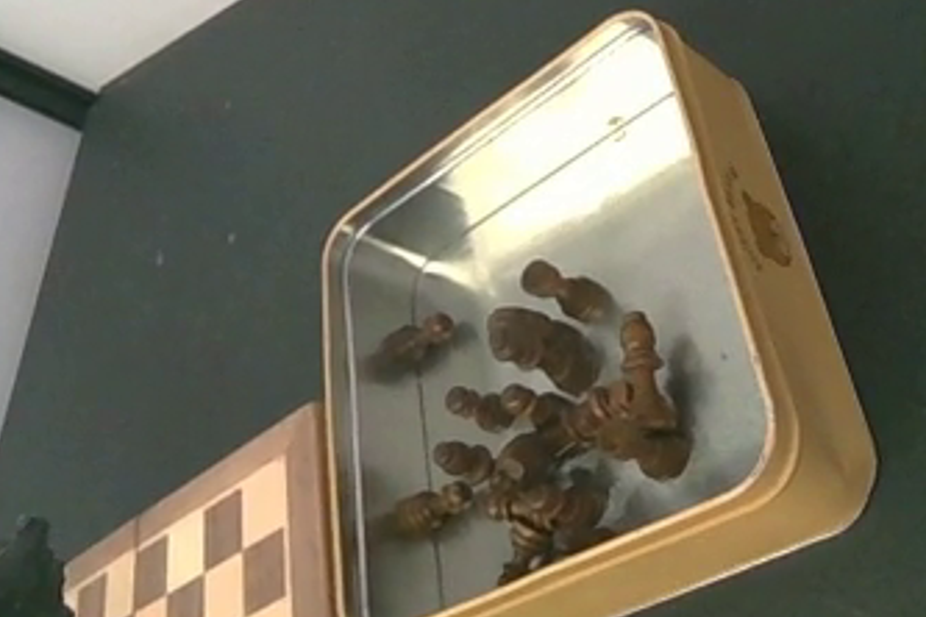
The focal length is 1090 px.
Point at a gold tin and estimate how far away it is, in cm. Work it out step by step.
Location: (624, 168)
Opposite edges: (459, 132), (639, 608)
Span in pixels = √((639 − 459)² + (608 − 132)²) = 509 px
True span ≈ 19.4 cm
Distance = focal length × true span ÷ span in pixels = 1090 × 19.4 ÷ 509 = 41.5 cm
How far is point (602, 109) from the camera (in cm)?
42.1
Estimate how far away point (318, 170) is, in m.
0.612
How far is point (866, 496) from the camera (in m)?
0.317
